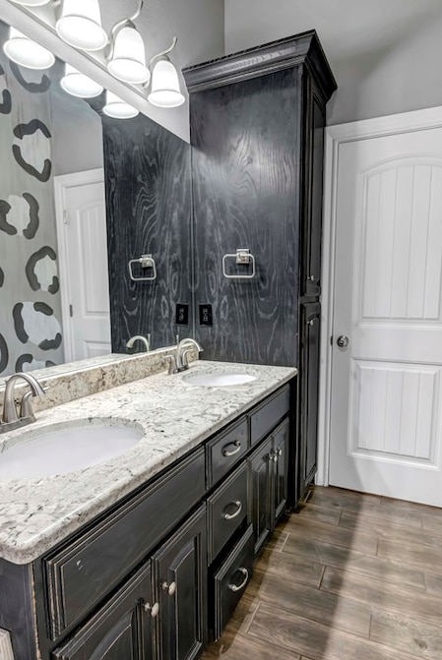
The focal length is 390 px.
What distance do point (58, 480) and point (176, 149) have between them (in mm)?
1752

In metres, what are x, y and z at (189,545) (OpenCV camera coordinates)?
(-0.09, 0.60, 1.08)

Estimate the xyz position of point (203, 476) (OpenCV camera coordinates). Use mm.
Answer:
(-51, 432, 1140)

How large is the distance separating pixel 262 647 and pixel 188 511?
0.68 meters

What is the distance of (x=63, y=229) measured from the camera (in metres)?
1.37

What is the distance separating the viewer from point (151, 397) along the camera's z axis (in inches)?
56.9

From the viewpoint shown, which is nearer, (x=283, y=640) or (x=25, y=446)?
(x=25, y=446)

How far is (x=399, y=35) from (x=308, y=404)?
2.00 metres

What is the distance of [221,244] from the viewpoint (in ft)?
6.79

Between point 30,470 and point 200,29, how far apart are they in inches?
93.5

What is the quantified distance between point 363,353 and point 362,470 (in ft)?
2.33

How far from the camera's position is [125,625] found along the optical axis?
0.83 meters

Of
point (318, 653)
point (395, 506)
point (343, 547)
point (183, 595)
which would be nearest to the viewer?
point (183, 595)

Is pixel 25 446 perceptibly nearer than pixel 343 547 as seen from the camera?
Yes

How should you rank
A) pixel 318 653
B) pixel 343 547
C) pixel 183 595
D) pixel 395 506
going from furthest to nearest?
pixel 395 506 → pixel 343 547 → pixel 318 653 → pixel 183 595

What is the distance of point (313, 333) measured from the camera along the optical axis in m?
2.20

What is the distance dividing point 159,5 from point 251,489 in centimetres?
221

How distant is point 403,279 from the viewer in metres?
2.13

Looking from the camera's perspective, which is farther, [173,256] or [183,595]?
[173,256]

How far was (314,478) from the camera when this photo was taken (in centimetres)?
243

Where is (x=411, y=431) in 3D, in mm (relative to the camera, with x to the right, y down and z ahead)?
(1088, 579, 2188)

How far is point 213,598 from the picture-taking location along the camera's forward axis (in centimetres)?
123

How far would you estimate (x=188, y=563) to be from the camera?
42.3 inches
